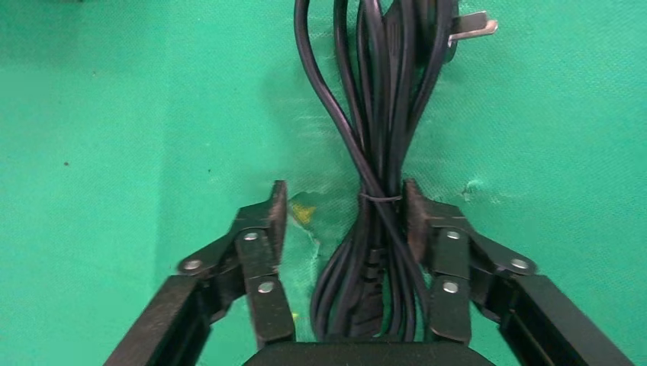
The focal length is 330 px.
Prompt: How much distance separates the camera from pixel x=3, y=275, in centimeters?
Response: That's 26.2 centimeters.

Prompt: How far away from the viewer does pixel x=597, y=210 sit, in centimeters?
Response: The depth is 16.6 centimeters.

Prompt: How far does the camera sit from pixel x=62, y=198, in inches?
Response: Roughly 9.3 inches from the viewpoint.

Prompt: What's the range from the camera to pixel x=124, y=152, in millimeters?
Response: Maybe 217 millimeters.

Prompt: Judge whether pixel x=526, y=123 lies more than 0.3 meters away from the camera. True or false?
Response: false

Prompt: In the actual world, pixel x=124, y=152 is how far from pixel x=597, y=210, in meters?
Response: They're about 0.276 meters apart.

